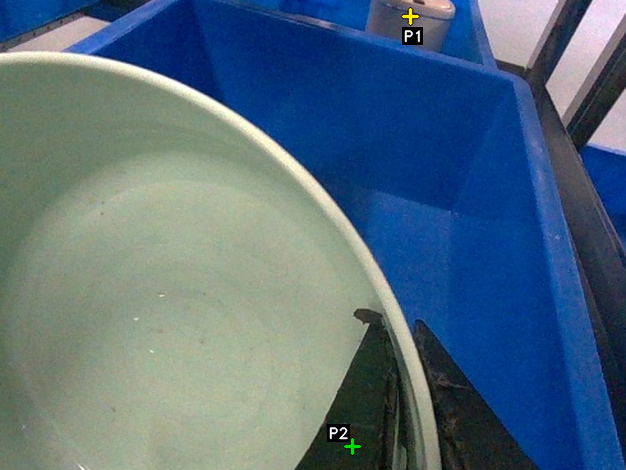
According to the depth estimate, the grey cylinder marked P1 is 0.76 meters from the camera.
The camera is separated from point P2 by 0.07 meters.
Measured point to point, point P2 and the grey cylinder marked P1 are 0.80 meters apart.
